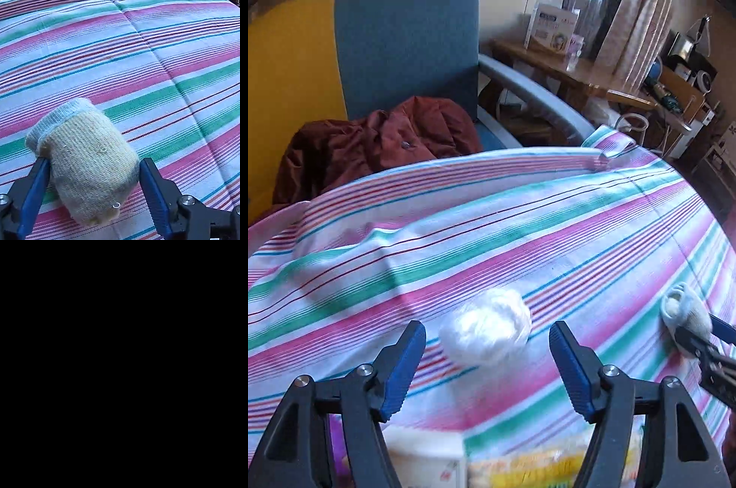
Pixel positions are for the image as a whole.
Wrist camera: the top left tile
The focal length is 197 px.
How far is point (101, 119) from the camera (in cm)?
11.9
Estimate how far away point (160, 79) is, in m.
0.18
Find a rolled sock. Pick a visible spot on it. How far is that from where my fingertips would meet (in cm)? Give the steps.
Where the fingertips would meet: at (95, 163), depth ≈ 12.9 cm
Rolled sock: at (91, 163), depth ≈ 10.5 cm
Ahead = object depth - fingertip depth = 10.5 - 12.9 = -2.4 cm
Right of the fingertips ≈ -0.2 cm
Down from the fingertips ≈ -0.7 cm
Total distance = sqrt(ahead^2 + right^2 + down^2) = sqrt((-2.4)^2 + (-0.2)^2 + (-0.7)^2) = 2.5 cm
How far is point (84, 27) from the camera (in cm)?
21.1
